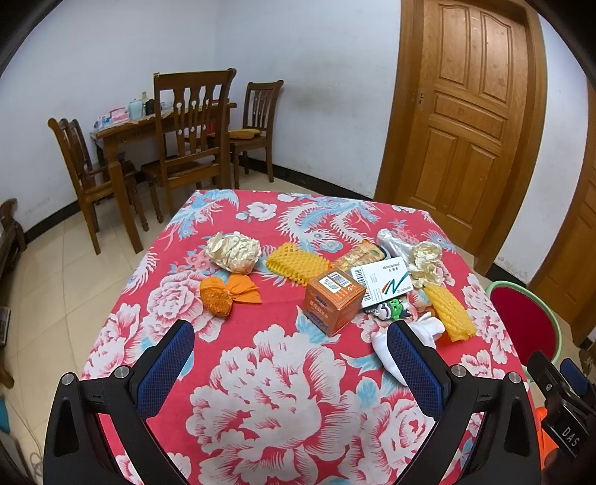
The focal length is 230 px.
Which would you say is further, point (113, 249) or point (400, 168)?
point (400, 168)

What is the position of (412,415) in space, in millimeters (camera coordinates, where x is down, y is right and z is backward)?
(154, 115, -160)

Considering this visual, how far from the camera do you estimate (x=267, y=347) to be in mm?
220

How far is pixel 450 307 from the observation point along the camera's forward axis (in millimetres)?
220

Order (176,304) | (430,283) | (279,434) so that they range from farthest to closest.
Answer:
1. (430,283)
2. (176,304)
3. (279,434)

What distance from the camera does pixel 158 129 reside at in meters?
0.778

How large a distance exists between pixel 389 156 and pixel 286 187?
35.90 inches

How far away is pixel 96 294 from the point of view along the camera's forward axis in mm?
865

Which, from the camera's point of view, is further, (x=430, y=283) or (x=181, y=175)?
(x=181, y=175)

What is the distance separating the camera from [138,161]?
1787mm

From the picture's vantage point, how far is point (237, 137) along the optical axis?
5.248ft

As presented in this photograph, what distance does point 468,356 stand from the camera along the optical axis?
207 millimetres

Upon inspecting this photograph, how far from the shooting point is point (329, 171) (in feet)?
5.589

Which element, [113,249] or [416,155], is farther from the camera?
[416,155]

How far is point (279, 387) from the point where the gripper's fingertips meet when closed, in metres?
0.104

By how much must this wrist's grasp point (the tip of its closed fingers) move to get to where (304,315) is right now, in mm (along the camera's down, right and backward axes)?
(33, 14, -124)

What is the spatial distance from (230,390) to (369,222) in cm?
38.2

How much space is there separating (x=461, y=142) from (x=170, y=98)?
7.937 ft

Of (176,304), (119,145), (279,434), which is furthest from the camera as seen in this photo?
(119,145)

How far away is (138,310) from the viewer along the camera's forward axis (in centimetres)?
23.2

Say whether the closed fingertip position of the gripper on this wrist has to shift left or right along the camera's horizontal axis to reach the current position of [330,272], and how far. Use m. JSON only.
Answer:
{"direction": "right", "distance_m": 0.040}

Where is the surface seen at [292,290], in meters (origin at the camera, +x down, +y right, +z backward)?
(0.043, 0.000, -0.282)

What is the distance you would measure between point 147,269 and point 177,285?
0.065 meters

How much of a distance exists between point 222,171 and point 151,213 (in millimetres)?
763

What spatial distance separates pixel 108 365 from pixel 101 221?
1.907 metres

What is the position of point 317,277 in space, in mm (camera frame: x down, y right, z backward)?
(22, 25, -232)

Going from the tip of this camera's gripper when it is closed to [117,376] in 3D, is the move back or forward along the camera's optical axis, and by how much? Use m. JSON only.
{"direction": "back", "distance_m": 0.075}
